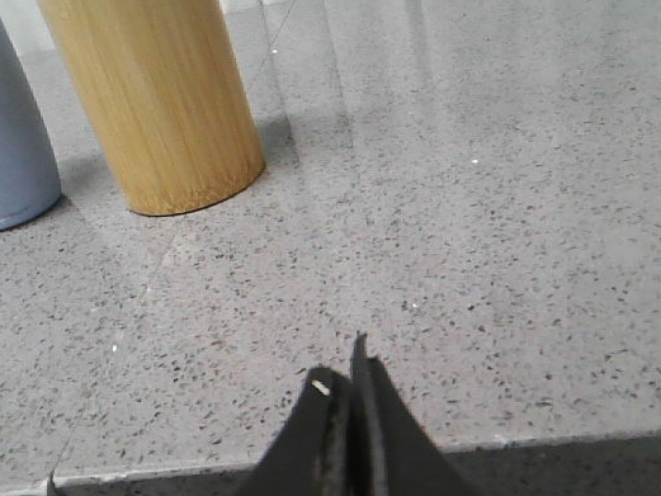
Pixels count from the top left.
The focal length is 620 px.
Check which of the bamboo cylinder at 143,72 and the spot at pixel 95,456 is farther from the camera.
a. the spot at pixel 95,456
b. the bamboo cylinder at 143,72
b.
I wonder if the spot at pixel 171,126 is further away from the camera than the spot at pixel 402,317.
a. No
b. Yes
b.
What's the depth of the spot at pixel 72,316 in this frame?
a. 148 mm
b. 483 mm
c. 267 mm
c.
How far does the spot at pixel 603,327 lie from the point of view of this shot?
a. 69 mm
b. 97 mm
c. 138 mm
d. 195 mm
d.
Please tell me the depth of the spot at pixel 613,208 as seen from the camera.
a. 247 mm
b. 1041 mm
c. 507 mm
a.
